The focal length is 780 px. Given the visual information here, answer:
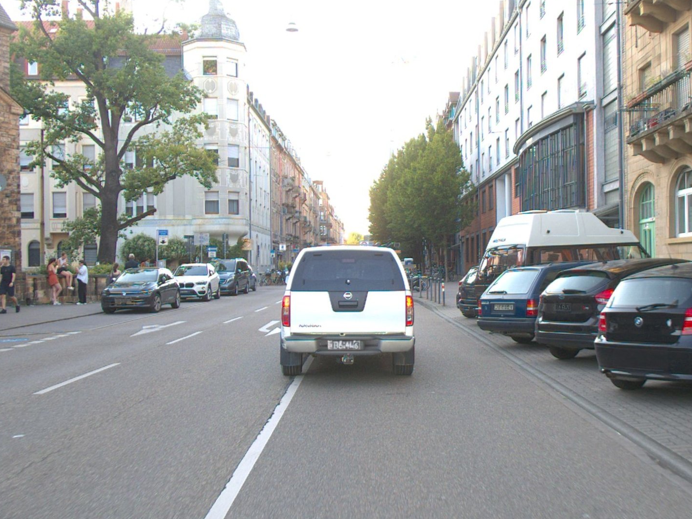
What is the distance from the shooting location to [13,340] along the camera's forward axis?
1711 centimetres

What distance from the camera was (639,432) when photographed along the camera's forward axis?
7.08 m

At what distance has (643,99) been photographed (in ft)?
69.4

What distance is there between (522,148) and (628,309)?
109ft

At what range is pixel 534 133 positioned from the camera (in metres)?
37.4

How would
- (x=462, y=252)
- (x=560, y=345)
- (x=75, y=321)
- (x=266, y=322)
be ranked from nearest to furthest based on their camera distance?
(x=560, y=345), (x=266, y=322), (x=75, y=321), (x=462, y=252)

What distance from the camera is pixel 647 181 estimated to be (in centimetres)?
2566

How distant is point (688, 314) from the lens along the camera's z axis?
25.8 ft

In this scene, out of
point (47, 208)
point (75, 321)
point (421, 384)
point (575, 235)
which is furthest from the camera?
point (47, 208)

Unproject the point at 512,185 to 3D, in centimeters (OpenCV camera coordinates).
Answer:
(1052, -443, 4908)

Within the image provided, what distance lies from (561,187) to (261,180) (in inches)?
1976

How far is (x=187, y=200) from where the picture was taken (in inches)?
2515

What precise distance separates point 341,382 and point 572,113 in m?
25.2

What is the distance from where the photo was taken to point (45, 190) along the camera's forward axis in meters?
52.4

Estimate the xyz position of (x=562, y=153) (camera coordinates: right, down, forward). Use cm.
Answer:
(937, -437, 3354)

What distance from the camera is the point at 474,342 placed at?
15435 millimetres

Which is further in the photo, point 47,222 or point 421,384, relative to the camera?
point 47,222

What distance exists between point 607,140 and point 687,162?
965 cm

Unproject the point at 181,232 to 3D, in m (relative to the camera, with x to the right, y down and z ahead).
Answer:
(-13.22, -2.10, 63.93)

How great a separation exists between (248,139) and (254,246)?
1137cm

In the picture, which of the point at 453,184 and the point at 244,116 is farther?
the point at 244,116

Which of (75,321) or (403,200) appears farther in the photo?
(403,200)

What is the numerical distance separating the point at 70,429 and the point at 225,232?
56.4 metres
